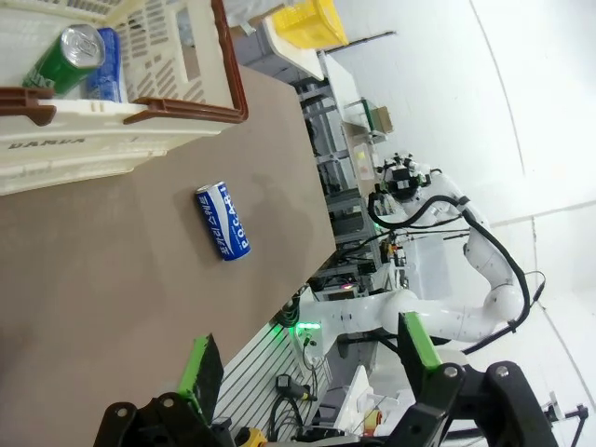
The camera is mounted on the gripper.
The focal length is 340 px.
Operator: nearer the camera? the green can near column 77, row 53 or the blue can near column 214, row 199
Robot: the green can
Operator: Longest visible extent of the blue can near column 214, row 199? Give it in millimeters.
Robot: 133 millimeters
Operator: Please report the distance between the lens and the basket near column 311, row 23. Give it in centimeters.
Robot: 109.8 centimeters
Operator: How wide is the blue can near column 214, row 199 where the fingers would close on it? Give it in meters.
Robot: 0.051 meters
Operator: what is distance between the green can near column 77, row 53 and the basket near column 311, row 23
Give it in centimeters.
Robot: 109.1 centimeters
